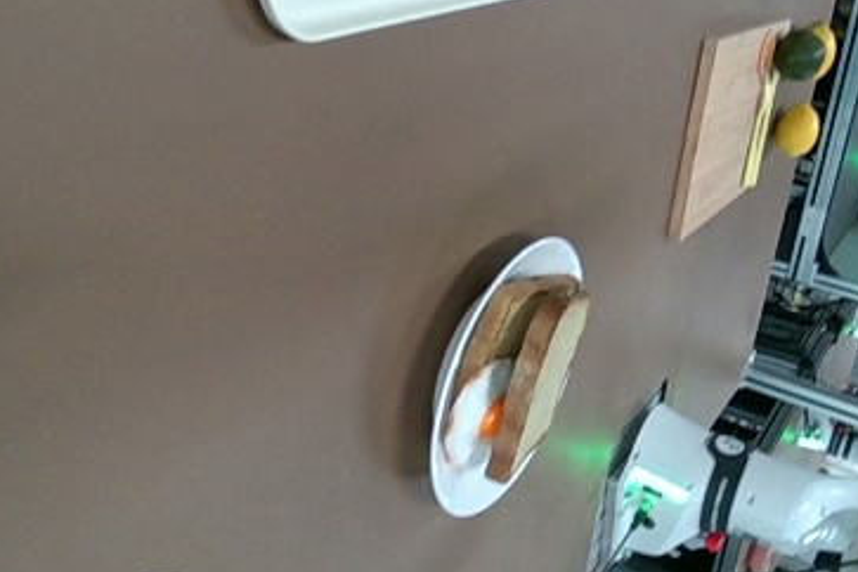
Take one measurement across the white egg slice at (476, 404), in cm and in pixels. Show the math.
True size ≈ 8.4 cm
Opposite edges: (458, 471), (488, 364)
Size in the image = √((488 - 458)² + (471 - 364)²) = 111 px
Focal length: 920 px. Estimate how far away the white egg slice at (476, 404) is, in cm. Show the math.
Distance from the camera = focal length · true size / size in the image = 920 · 8.4 / 111 = 69.6 cm
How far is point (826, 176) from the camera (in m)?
2.253
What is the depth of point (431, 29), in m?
0.536
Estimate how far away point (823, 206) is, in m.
2.280
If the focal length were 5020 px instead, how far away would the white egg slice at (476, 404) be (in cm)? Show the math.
Distance from the camera = focal length · true size / size in the image = 5020 · 8.4 / 111 = 379.9 cm
